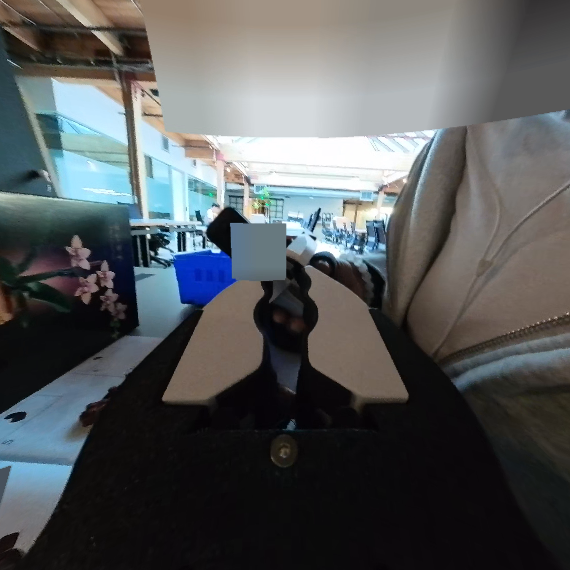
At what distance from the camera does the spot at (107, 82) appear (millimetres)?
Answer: Roughly 3624 millimetres.
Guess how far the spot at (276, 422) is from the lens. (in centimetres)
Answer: The spot at (276, 422) sits about 21.2 centimetres away.
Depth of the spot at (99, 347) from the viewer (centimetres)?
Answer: Close to 31.2 centimetres.
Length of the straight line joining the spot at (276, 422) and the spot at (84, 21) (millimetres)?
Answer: approx 4937 millimetres
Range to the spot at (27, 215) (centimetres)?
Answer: The spot at (27, 215) sits about 21.7 centimetres away.
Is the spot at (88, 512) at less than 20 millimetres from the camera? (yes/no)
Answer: No
